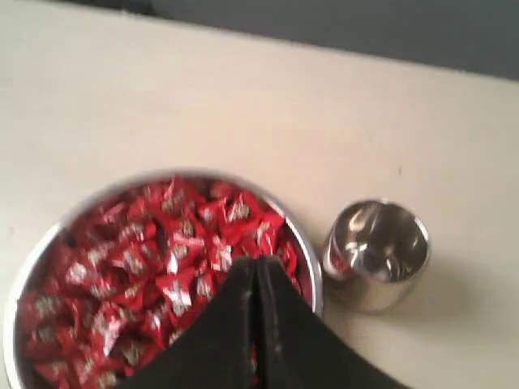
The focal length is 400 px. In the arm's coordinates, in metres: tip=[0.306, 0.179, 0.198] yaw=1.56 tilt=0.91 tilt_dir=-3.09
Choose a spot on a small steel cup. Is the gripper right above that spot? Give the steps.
Small steel cup: at (375, 255)
Where the gripper would land: (270, 371)
Offset right in the picture: about 0.087 m
Offset up in the picture: about 0.084 m
Picture right, in the arm's axes = (cos(yaw), sin(yaw)) = (cos(1.56), sin(1.56)) = (0.011, 1.000)
Picture up, in the arm's axes = (-sin(yaw), cos(yaw)) = (-1.000, 0.011)
Move = offset right * picture right + offset up * picture up = 0.087 * (0.011, 1.000) + 0.084 * (-1.000, 0.011) = (-0.083, 0.088) m
Target = tip + move = (0.306, 0.179) + (-0.083, 0.088) = (0.223, 0.267) m
Distance to move = sqrt((-0.083)^2 + 0.088^2) = 0.121 m
Lined up (within 0.02 m)? 0.121 >= 0.02, so no
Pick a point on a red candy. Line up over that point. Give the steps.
Red candy: at (141, 263)
Where the gripper would land: (270, 371)
Offset right in the picture: about -0.104 m
Offset up in the picture: about 0.076 m
Picture right, in the arm's axes = (cos(yaw), sin(yaw)) = (cos(1.56), sin(1.56)) = (0.011, 1.000)
Picture up, in the arm's axes = (-sin(yaw), cos(yaw)) = (-1.000, 0.011)
Move = offset right * picture right + offset up * picture up = -0.104 * (0.011, 1.000) + 0.076 * (-1.000, 0.011) = (-0.077, -0.103) m
Target = tip + move = (0.306, 0.179) + (-0.077, -0.103) = (0.229, 0.076) m
Distance to move = sqrt((-0.077)^2 + (-0.103)^2) = 0.129 m
Lined up before moving (within 0.02 m)? 0.129 >= 0.02, so no
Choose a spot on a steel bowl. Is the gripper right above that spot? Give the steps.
Steel bowl: at (310, 269)
Where the gripper would land: (270, 371)
Offset right in the picture: about 0.033 m
Offset up in the picture: about 0.068 m
Picture right, in the arm's axes = (cos(yaw), sin(yaw)) = (cos(1.56), sin(1.56)) = (0.011, 1.000)
Picture up, in the arm's axes = (-sin(yaw), cos(yaw)) = (-1.000, 0.011)
Move = offset right * picture right + offset up * picture up = 0.033 * (0.011, 1.000) + 0.068 * (-1.000, 0.011) = (-0.068, 0.034) m
Target = tip + move = (0.306, 0.179) + (-0.068, 0.034) = (0.238, 0.213) m
Distance to move = sqrt((-0.068)^2 + 0.034^2) = 0.076 m
Lined up (within 0.02 m)? 0.076 >= 0.02, so no
